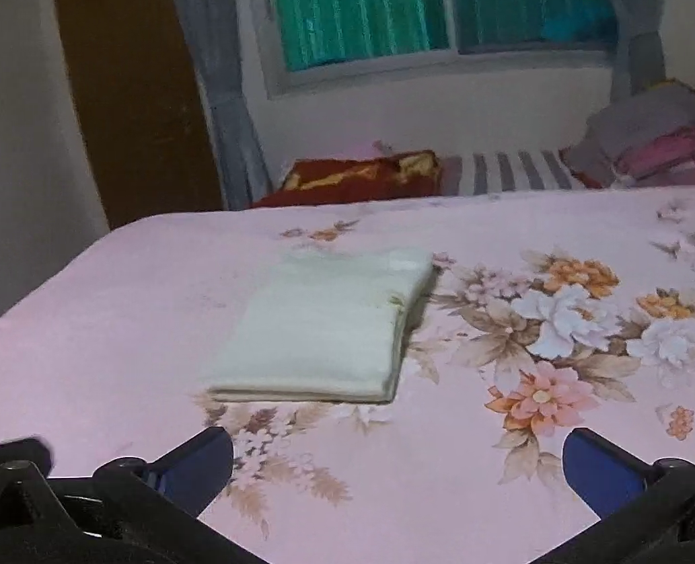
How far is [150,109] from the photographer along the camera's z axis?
219.3cm

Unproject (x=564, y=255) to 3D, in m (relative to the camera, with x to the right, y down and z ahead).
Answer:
(0.277, -0.037, 0.597)

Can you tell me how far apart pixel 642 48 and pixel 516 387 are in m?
1.953

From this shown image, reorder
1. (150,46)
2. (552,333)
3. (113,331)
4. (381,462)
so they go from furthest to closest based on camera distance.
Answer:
(150,46) → (113,331) → (552,333) → (381,462)

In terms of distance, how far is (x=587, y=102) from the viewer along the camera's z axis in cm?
185.1

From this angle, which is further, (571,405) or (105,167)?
(105,167)

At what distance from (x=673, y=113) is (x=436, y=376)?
1.549 m

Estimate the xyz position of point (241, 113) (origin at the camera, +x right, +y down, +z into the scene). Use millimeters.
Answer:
(-478, -747, 2091)

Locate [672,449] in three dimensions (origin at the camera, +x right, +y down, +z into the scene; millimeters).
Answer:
(236, 121, 293)

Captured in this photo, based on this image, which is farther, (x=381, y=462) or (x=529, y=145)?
(x=529, y=145)

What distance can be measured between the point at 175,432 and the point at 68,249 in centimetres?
238.7

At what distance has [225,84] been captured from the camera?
202.6 centimetres

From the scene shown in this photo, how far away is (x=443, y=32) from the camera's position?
6.322 ft

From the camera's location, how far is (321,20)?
6.585 ft

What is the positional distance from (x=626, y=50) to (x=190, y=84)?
1.911 m

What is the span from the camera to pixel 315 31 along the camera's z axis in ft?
6.666

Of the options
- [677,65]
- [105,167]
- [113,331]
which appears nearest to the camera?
[113,331]

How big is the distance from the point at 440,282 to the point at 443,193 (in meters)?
1.140

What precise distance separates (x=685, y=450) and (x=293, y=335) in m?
0.380

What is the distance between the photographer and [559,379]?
0.391 meters

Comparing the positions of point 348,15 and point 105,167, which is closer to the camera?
point 348,15

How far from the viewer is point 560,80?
6.054 feet

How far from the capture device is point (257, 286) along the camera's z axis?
25.98 inches
